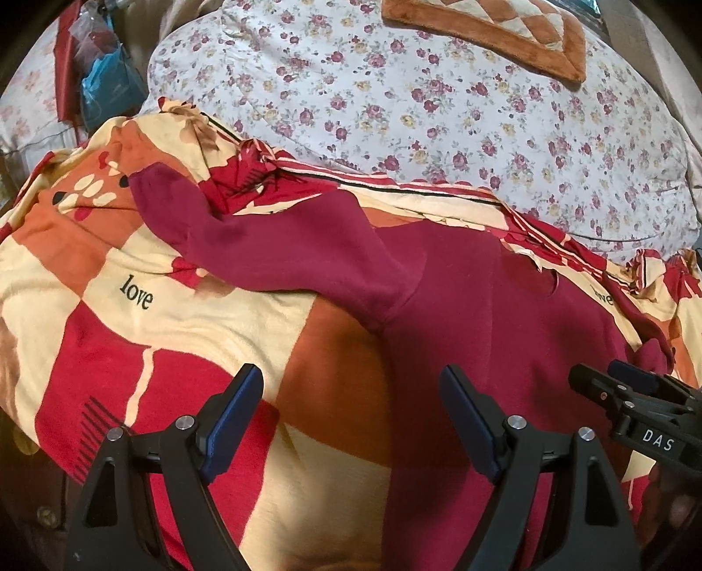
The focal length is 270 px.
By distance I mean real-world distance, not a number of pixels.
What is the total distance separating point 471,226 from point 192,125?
49.0 cm

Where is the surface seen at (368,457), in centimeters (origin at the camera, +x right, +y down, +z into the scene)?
(1.1, 10.5, 15.2)

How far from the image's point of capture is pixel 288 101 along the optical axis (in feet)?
1.208

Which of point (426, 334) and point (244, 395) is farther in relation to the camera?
point (426, 334)

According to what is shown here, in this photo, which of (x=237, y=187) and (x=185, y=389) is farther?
(x=237, y=187)

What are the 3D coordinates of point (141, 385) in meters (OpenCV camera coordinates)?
(-0.168, 0.073, 0.159)

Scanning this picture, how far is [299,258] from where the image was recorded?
0.222 meters

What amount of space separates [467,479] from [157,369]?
0.765 ft

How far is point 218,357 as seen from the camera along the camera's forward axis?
0.581 feet

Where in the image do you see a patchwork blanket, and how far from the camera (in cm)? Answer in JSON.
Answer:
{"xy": [184, 307], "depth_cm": 21.6}

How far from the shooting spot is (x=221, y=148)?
355 mm

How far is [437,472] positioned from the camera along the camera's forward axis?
12.3 centimetres

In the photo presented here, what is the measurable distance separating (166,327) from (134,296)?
8.1cm

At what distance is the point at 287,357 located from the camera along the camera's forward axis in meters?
0.190

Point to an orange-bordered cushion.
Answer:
[487, 31]

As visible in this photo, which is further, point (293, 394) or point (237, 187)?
point (237, 187)

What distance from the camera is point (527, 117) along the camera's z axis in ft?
1.038

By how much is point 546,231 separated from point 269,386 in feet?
1.529

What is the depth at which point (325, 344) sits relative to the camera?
20.2 cm
